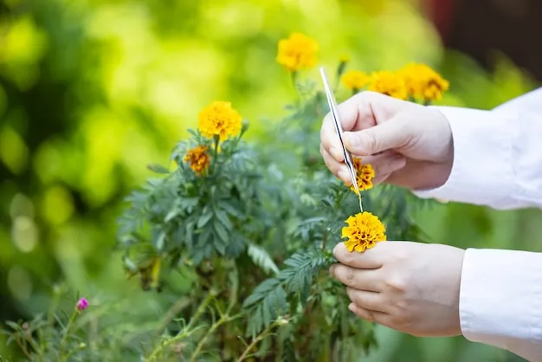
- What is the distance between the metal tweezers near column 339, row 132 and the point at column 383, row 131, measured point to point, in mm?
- 59 mm
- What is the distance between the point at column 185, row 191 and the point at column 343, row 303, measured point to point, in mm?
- 164 mm
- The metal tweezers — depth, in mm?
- 907 mm
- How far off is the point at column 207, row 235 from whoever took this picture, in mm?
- 965 mm
